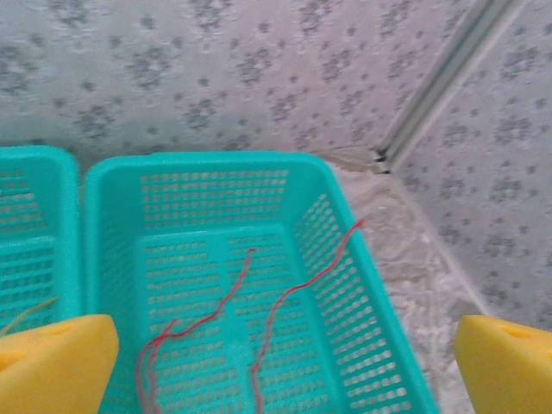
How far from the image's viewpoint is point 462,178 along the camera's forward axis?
545 mm

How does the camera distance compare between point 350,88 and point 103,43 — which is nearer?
point 103,43

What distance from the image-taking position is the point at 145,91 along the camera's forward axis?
357mm

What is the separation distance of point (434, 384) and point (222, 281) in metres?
0.277

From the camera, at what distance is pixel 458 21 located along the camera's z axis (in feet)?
1.512

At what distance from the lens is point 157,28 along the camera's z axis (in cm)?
31.0

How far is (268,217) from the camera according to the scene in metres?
0.450

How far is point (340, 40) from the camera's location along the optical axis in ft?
1.333

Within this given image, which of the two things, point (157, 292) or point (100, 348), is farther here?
point (157, 292)

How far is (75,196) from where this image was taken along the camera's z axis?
0.963 feet

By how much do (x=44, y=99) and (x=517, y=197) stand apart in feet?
1.938

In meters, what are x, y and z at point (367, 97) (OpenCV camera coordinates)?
(0.134, -0.168, 0.518)

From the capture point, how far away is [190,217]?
1.343 feet

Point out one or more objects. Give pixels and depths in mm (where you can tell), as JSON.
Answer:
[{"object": "red cables", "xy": [299, 286]}, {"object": "basket", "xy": [371, 319], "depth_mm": 324}]

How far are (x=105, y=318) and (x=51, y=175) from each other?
289 mm

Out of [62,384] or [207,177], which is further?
[207,177]

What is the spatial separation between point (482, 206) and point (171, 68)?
485mm

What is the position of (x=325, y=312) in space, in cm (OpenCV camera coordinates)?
(5.2, 12.0, 38.5)
